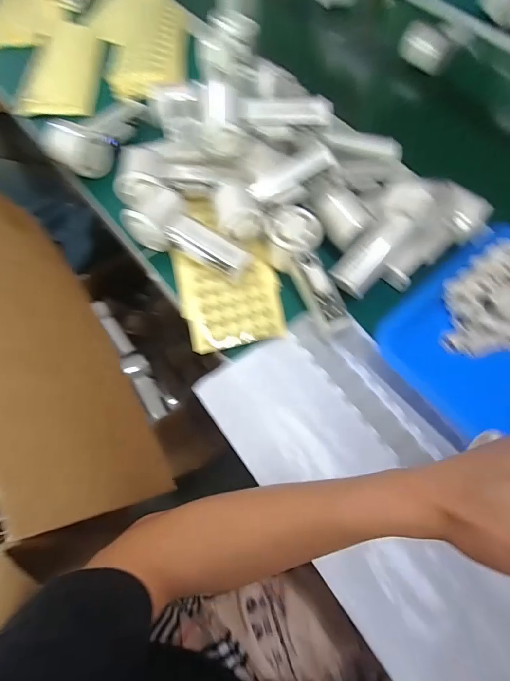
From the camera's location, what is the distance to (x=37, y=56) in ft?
2.14

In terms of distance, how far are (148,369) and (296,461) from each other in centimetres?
50.9

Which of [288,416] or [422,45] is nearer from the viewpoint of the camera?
[288,416]

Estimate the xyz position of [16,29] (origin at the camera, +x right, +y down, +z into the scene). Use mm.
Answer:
(-435, -565, 669)

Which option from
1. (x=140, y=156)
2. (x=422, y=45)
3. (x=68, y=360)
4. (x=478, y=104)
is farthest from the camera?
(x=478, y=104)

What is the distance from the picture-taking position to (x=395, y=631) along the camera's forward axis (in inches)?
12.43

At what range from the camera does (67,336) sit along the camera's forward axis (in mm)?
436

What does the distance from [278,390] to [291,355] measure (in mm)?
42

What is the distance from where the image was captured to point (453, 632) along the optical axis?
312 mm

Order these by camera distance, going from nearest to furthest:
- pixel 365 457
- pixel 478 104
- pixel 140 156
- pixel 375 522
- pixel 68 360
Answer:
pixel 375 522 < pixel 365 457 < pixel 68 360 < pixel 140 156 < pixel 478 104

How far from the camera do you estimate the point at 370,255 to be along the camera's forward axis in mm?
420

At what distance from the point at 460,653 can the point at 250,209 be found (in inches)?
18.38

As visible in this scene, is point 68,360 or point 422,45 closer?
point 68,360

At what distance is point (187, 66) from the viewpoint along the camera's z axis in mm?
638

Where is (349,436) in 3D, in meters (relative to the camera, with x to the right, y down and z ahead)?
(0.097, 0.099, 0.377)

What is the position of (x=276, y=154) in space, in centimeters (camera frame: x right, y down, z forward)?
(2.6, -22.4, 44.2)

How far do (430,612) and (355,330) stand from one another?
26.6 cm

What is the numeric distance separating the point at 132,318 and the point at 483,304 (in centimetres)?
70.0

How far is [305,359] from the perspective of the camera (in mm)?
406

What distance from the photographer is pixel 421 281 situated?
432 mm

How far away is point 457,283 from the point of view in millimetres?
419

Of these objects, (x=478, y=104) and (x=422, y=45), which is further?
(x=478, y=104)

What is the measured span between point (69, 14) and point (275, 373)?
0.82m
